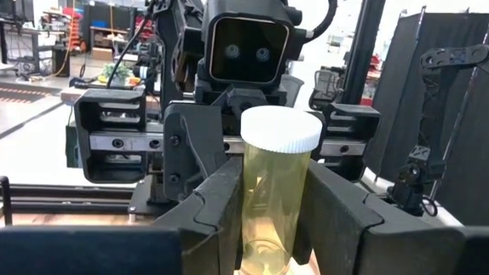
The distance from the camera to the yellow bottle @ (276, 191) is 91 mm.
